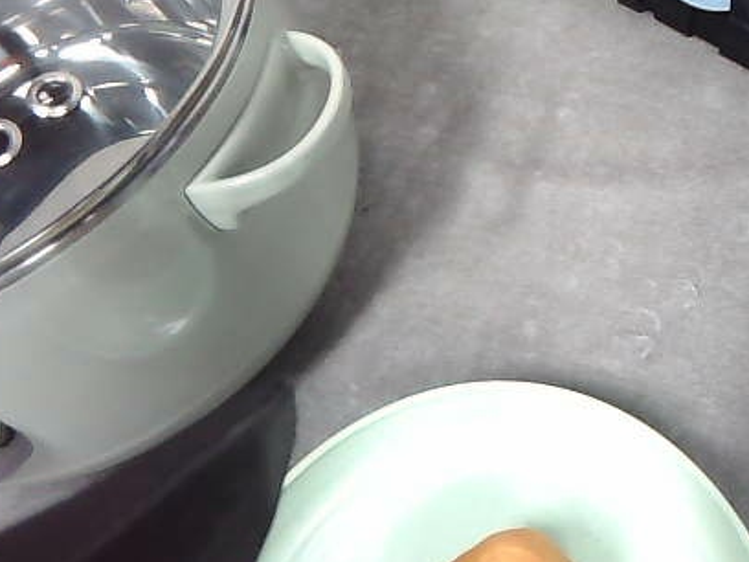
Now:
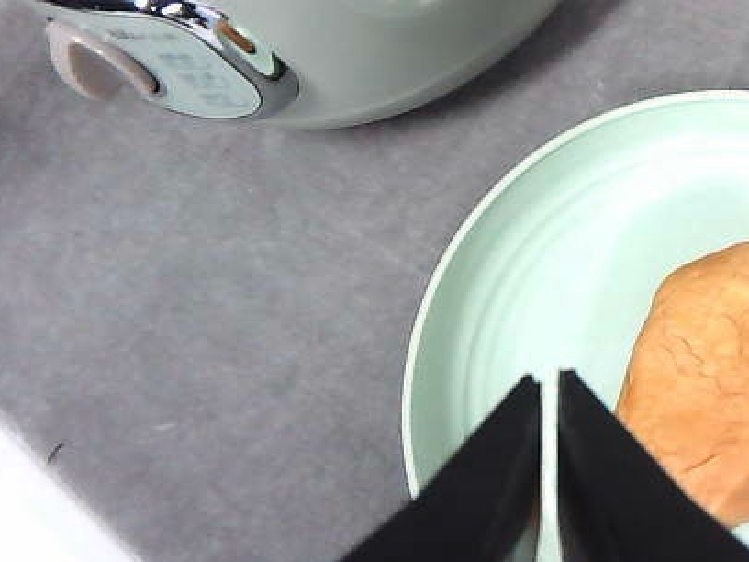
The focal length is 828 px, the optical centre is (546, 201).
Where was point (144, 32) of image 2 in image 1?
out of view
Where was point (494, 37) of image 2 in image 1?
[241, 362]
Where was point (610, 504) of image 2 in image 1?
on the gripper
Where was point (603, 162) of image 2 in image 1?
[360, 468]
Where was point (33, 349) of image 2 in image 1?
out of view
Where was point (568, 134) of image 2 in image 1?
[322, 448]
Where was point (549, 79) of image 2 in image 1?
[304, 388]
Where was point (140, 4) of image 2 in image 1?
out of view
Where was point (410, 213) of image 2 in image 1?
hidden
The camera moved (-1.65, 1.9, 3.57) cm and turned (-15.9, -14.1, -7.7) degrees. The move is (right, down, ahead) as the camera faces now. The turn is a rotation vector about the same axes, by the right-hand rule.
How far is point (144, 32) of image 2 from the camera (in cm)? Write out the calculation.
Match in image 1: out of view, so can't triangulate
Depth by eye ≈ 26.1 cm
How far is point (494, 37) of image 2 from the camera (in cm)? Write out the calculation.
Match in image 1: (241, 362)
Lens distortion: small
Corrected for the turn = (241, 362) rotated by (15.9, 14.1, 7.7) degrees = (457, 101)
Disparity in y = 101 − 37 = 64 px
Pixels from centre = 101 − 201 = -100 px
Depth = (focal length × move down − pixels from centre × move ahead) / disparity = (828 × 1.9 − (-100) × 3.57) / 64 = (1573.2 − (-357)) / 64 = 1930.2 / 64 = 30.2 cm
